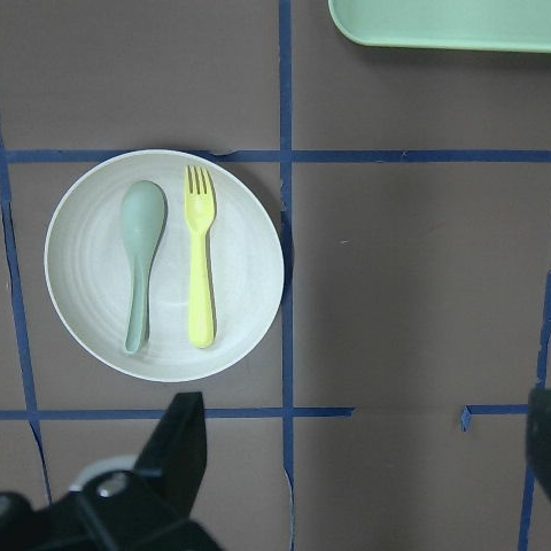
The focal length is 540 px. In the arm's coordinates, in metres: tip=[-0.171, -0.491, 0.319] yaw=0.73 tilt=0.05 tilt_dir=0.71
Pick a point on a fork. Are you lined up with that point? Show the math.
Fork: at (198, 180)
Spot straight below the gripper: (330, 242)
Gap right in the image ≈ -0.109 m
Gap up in the image ≈ 0.056 m
Image right, in the arm's axes = (cos(yaw), sin(yaw)) = (cos(0.73), sin(0.73)) = (0.745, 0.667)
Image up, in the arm's axes = (-sin(yaw), cos(yaw)) = (-0.667, 0.745)
Move = gap right * image right + gap up * image up = -0.109 * (0.745, 0.667) + 0.056 * (-0.667, 0.745) = (-0.119, -0.031) m
New position = tip + move = (-0.171, -0.491) + (-0.119, -0.031) = (-0.290, -0.522) m
Length of the move = sqrt((-0.119)^2 + (-0.031)^2) = 0.123 m
Lined up (within 0.02 m)? 0.123 >= 0.02, so no
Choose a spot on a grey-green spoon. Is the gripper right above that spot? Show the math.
Grey-green spoon: at (145, 201)
Spot straight below the gripper: (330, 242)
Gap right in the image ≈ -0.154 m
Gap up in the image ≈ 0.040 m
Image right, in the arm's axes = (cos(yaw), sin(yaw)) = (cos(0.73), sin(0.73)) = (0.745, 0.667)
Image up, in the arm's axes = (-sin(yaw), cos(yaw)) = (-0.667, 0.745)
Move = gap right * image right + gap up * image up = -0.154 * (0.745, 0.667) + 0.040 * (-0.667, 0.745) = (-0.141, -0.073) m
New position = tip + move = (-0.171, -0.491) + (-0.141, -0.073) = (-0.312, -0.564) m
Length of the move = sqrt((-0.141)^2 + (-0.073)^2) = 0.159 m
Lined up (within 0.02 m)? 0.159 >= 0.02, so no
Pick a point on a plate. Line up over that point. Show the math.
Plate: at (85, 263)
Spot straight below the gripper: (330, 242)
Gap right in the image ≈ -0.213 m
Gap up in the image ≈ -0.013 m
Image right, in the arm's axes = (cos(yaw), sin(yaw)) = (cos(0.73), sin(0.73)) = (0.745, 0.667)
Image up, in the arm's axes = (-sin(yaw), cos(yaw)) = (-0.667, 0.745)
Move = gap right * image right + gap up * image up = -0.213 * (0.745, 0.667) + (-0.013) * (-0.667, 0.745) = (-0.150, -0.152) m
New position = tip + move = (-0.171, -0.491) + (-0.150, -0.152) = (-0.321, -0.643) m
Length of the move = sqrt((-0.150)^2 + (-0.152)^2) = 0.214 m
Lined up already (within 0.02 m)? 0.214 >= 0.02, so no
